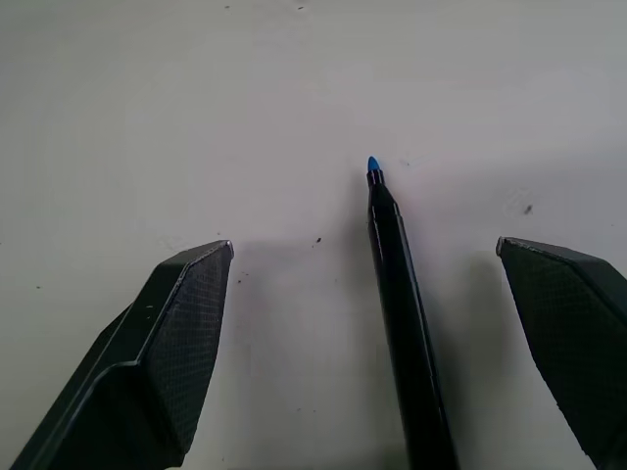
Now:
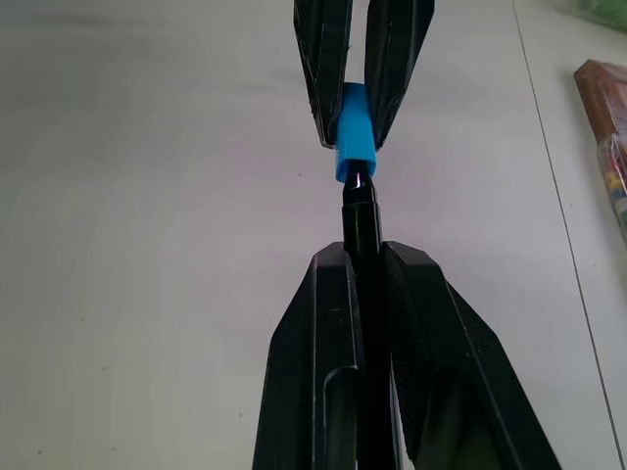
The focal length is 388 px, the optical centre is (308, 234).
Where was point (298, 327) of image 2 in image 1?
on the gripper
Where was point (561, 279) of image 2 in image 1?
out of view
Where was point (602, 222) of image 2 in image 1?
out of view
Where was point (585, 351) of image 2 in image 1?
out of view
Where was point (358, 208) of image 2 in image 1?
moved
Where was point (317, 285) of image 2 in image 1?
on the gripper
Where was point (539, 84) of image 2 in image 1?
out of view
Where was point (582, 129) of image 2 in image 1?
out of view
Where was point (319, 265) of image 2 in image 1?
on the gripper
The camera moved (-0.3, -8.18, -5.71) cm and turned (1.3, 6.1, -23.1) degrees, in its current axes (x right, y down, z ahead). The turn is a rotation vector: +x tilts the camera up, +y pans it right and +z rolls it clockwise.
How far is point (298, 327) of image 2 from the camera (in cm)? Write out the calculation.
Same point in image 1: it moves with the camera, so can't triangulate
Depth ≈ 7.0 cm
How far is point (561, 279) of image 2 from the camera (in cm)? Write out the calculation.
Same point in image 1: out of view, so can't triangulate
Depth ≈ 23.9 cm
